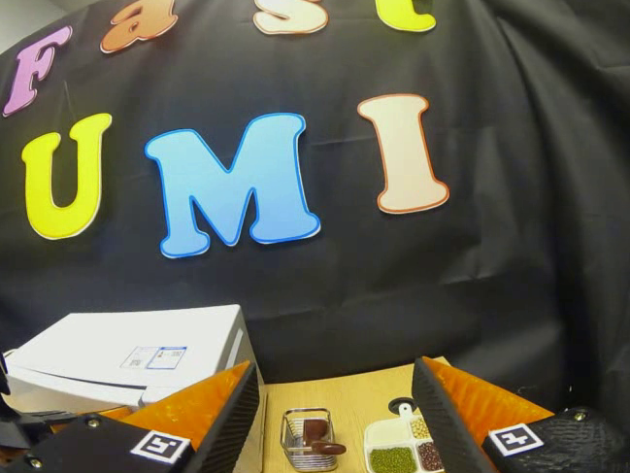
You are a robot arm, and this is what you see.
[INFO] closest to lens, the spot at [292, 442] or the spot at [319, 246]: The spot at [292, 442]
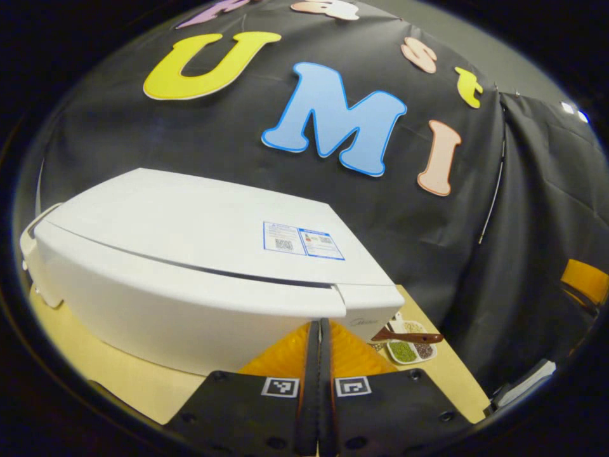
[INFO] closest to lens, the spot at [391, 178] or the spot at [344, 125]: The spot at [344, 125]
